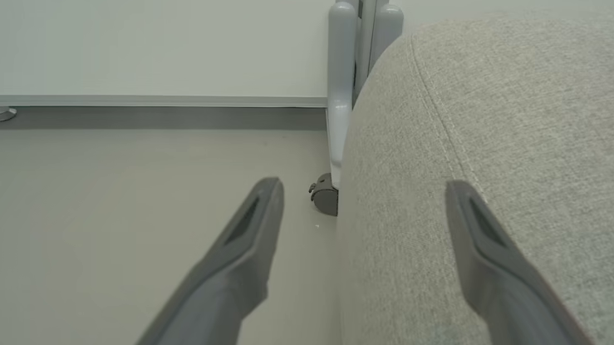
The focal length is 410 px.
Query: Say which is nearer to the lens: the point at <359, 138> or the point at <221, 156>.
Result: the point at <359, 138>
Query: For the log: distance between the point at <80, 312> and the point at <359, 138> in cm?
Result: approximately 39.5 centimeters
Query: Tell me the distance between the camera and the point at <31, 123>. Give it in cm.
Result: approximately 75.0 centimeters
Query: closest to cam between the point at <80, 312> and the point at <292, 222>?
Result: the point at <80, 312>
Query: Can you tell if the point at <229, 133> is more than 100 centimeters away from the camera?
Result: no
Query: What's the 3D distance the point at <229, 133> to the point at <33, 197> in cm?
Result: approximately 29.6 centimeters
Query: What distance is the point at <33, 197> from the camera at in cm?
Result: approximately 61.8 centimeters
